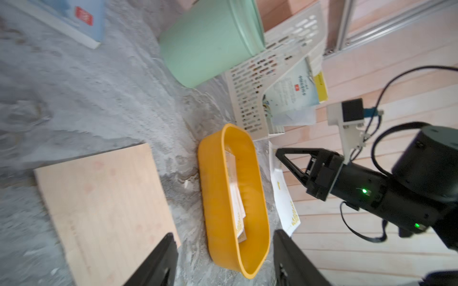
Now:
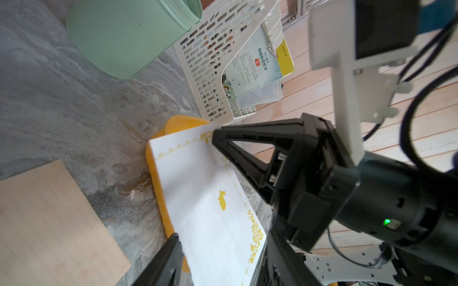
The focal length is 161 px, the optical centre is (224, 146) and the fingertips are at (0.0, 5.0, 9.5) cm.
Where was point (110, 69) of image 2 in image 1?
[183, 79]
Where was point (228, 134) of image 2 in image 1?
[285, 150]
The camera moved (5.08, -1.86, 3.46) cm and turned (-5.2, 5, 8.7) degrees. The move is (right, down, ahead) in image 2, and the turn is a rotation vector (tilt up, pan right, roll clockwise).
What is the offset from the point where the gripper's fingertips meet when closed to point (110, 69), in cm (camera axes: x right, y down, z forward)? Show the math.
Match in image 1: (183, 79)
Lens distortion: small
Corrected for the turn = (183, 79) rotated by (5.2, -5, -8.7) degrees = (154, 68)
Shift in x = 154 - 110 = 44 px
Pixels from centre = 154 - 224 = -70 px
Depth = (focal length * move right - pixels from centre * move ahead) / shift = (161 * 5.08 - (-70) * 3.46) / 44 = (817.88 - (-242.2)) / 44 = 1060.08 / 44 = 24.1 cm
Right of the camera ≈ -17.2 cm
Down from the camera ≈ -10.8 cm
Offset = (right, down, depth) - fingertips = (-17.2, -10.8, 24.1) - (0.0, 5.0, 9.5) = (-17.2, -15.8, 14.6) cm
Would the fingertips close on that exact spot? no
